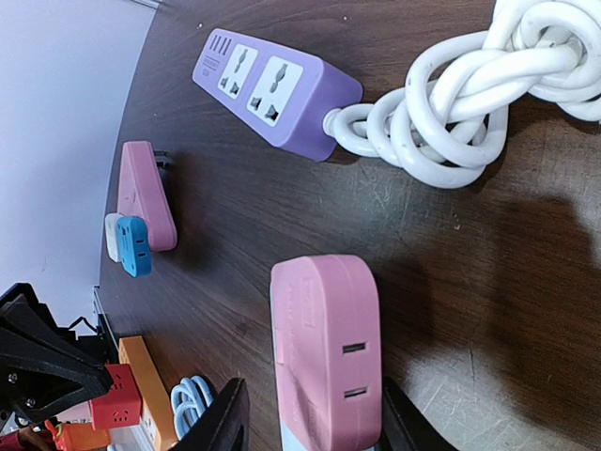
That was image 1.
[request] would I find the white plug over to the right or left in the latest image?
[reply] Left
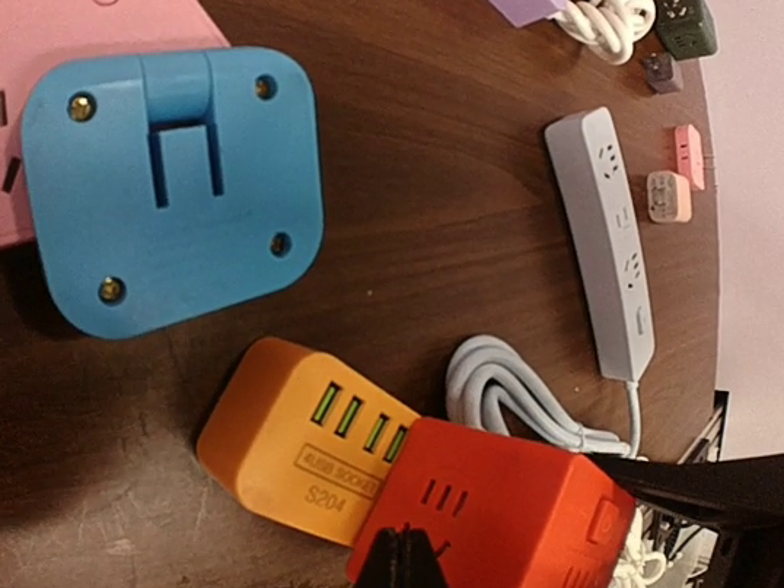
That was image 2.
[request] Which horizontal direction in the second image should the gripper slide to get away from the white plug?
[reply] Left
